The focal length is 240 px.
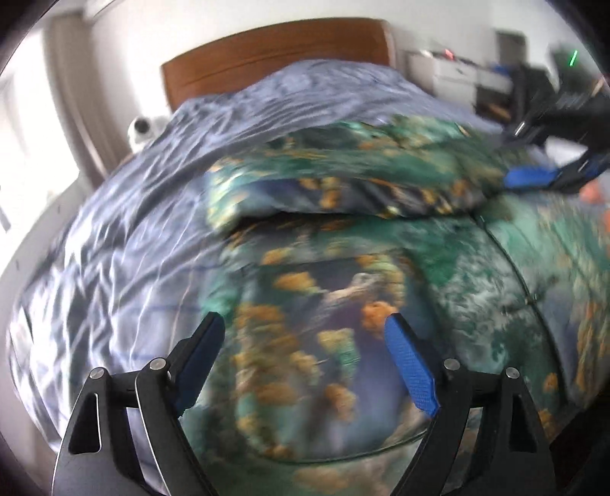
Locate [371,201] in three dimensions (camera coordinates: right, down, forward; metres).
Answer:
(0.065, -0.051, 0.217)

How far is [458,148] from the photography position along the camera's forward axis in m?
0.293

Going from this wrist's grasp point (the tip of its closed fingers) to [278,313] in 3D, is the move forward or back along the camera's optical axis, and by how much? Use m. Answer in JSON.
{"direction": "forward", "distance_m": 0.032}

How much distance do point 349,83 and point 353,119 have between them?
824 millimetres

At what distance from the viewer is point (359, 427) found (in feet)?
0.345

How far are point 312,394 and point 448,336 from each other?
94 millimetres

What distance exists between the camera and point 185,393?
0.066m

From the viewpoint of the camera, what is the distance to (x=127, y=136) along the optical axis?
5.342 feet

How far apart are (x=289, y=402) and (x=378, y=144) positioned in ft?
1.331

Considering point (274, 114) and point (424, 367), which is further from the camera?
point (274, 114)

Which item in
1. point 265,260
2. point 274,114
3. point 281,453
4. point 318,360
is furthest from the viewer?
point 274,114

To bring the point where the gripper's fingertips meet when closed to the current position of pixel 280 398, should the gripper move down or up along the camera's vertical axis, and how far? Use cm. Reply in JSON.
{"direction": "down", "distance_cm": 5.0}

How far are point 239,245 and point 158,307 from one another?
111 mm

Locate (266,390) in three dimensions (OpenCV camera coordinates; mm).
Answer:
(-23, 82, 126)

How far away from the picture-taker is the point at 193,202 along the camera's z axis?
0.362 metres

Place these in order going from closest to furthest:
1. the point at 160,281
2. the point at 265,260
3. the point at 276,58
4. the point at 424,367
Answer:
1. the point at 424,367
2. the point at 265,260
3. the point at 160,281
4. the point at 276,58

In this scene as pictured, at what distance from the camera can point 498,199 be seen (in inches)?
8.40

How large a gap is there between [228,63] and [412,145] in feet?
5.593

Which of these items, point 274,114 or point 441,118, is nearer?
point 441,118

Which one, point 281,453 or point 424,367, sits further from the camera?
point 281,453

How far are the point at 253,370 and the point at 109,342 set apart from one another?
20.6cm

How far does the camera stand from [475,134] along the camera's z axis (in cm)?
35.0

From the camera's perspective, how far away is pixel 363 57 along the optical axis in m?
1.294

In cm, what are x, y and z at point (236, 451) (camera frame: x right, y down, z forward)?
(-3.9, 11.5, 10.0)

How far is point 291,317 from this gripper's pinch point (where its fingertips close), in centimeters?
3.1

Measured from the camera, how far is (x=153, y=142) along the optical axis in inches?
37.85

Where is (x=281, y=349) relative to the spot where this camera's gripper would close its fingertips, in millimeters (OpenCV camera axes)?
(-14, 25, 13)
